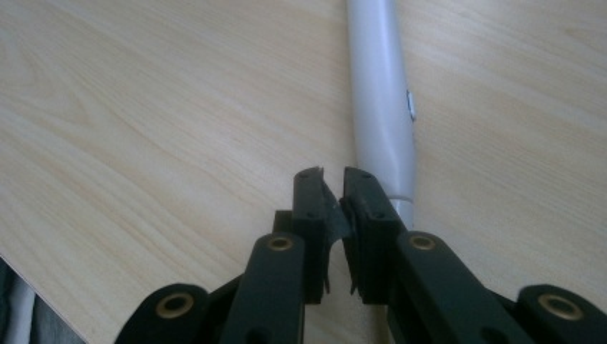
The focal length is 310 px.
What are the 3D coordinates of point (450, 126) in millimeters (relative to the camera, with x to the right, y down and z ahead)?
(71, -22, 150)

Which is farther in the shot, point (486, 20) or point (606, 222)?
point (486, 20)

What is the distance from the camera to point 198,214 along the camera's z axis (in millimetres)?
131

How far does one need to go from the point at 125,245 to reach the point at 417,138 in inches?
5.36

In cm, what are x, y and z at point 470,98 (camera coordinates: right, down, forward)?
(8.5, -3.7, 15.7)

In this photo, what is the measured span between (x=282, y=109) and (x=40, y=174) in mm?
115

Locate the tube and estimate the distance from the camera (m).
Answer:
[384, 108], 0.121 m

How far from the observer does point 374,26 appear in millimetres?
147

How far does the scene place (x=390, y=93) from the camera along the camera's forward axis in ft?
0.41

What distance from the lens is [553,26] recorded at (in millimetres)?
179

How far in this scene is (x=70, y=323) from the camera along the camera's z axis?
113 mm

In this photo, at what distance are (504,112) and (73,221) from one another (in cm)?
20.4

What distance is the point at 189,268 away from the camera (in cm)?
12.2

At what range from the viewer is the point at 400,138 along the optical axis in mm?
113

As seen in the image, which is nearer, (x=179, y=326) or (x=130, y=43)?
(x=179, y=326)

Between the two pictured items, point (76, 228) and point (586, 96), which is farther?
point (586, 96)

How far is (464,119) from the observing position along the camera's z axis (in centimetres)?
15.1

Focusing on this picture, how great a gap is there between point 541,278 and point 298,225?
0.354ft
